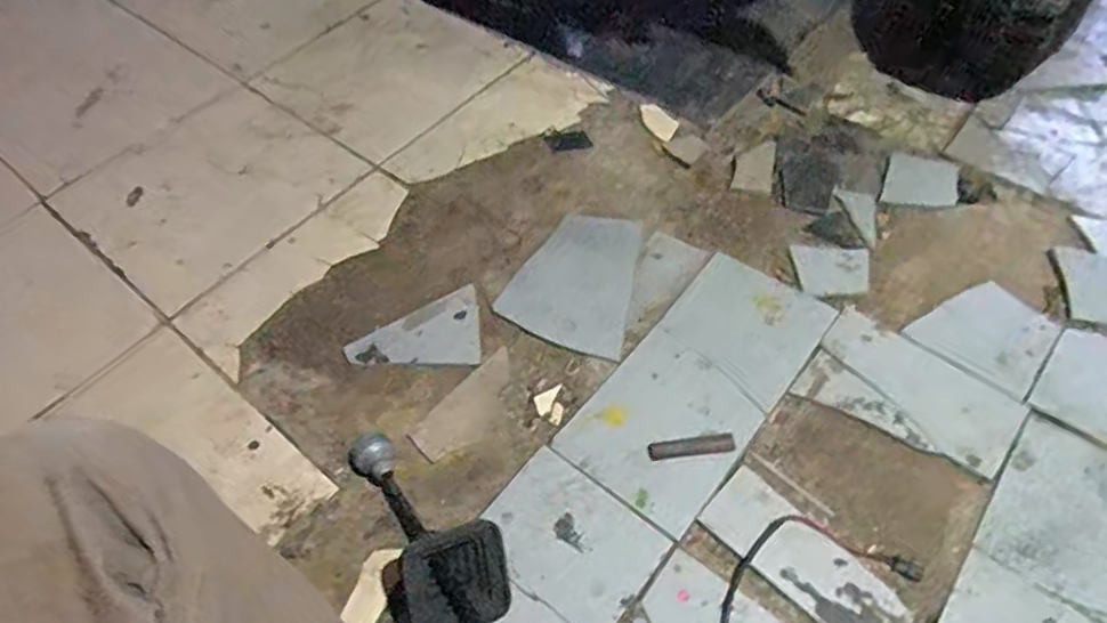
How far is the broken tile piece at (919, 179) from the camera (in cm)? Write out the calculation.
Endpoints: (883, 180), (958, 180)
True size ≈ 11.7 cm
Size in pixels = 958 - 883 = 75 px
Focal length ≈ 690 px
Depth = focal length * true size / size in pixels = 690 * 11.7 / 75 = 107.6 cm
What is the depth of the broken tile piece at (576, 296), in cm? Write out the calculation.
Endpoints: (579, 214), (554, 344)
True size ≈ 19.1 cm
Size in pixels = sqrt((579 - 554)^2 + (344 - 214)^2) = 132 px
Depth = focal length * true size / size in pixels = 690 * 19.1 / 132 = 99.8 cm
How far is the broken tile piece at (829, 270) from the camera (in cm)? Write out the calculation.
Endpoints: (793, 268), (869, 273)
True size ≈ 11.0 cm
Size in pixels = sqrt((869 - 793)^2 + (273 - 268)^2) = 76 px
Depth = focal length * true size / size in pixels = 690 * 11.0 / 76 = 99.9 cm
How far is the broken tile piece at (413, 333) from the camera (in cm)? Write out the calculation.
Endpoints: (343, 348), (480, 348)
True size ≈ 19.3 cm
Size in pixels = 480 - 343 = 137 px
Depth = focal length * true size / size in pixels = 690 * 19.3 / 137 = 97.2 cm
